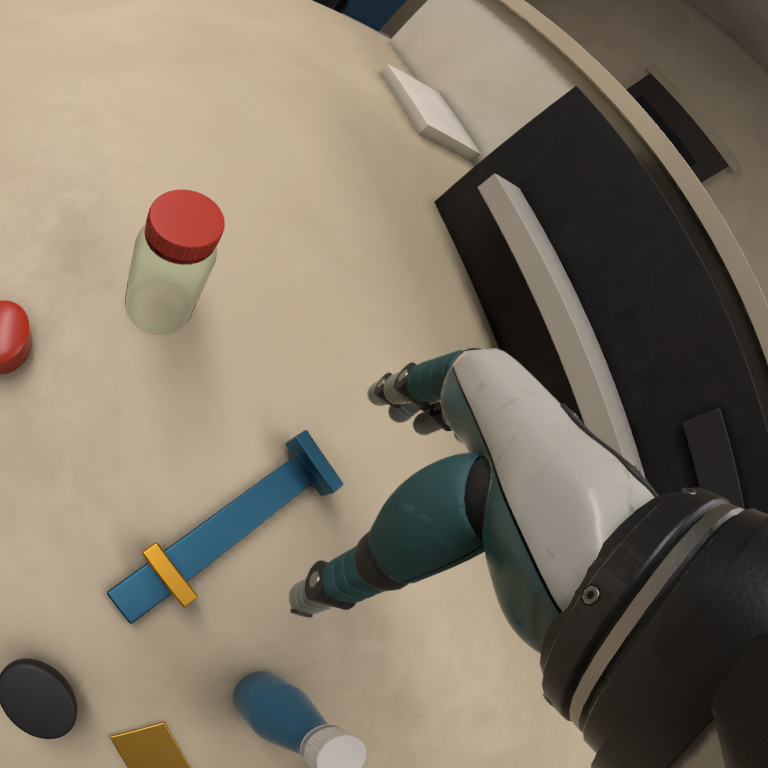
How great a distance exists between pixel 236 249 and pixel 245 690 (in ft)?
1.40

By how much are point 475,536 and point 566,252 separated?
58.1 cm

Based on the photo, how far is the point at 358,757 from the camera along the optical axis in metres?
0.16

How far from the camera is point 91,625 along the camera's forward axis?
0.19 metres

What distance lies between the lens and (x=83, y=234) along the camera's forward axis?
288 millimetres

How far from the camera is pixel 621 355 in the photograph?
19.79 inches

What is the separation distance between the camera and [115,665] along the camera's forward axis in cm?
19.0

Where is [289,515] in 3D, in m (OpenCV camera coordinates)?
(-0.085, 0.118, 0.332)

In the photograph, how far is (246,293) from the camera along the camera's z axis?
38.9 cm

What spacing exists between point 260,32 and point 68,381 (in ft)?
3.02

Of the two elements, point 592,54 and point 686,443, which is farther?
point 592,54

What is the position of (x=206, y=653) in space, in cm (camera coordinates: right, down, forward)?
(-14.0, 21.2, 23.8)

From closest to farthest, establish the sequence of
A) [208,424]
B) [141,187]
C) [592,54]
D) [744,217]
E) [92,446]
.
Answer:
[92,446] → [208,424] → [141,187] → [744,217] → [592,54]

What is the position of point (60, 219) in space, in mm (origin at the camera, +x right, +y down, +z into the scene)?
(-321, -163, 274)

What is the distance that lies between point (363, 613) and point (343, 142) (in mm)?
724

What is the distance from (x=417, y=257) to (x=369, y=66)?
2.627ft

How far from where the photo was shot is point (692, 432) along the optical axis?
1.377ft

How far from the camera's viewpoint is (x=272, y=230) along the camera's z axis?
44.3 centimetres

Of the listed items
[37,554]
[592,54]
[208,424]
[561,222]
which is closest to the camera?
[37,554]

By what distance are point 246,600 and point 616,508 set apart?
30.6cm

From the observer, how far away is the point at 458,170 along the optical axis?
0.91 m

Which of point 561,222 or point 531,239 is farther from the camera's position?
point 561,222

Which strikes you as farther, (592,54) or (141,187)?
(592,54)
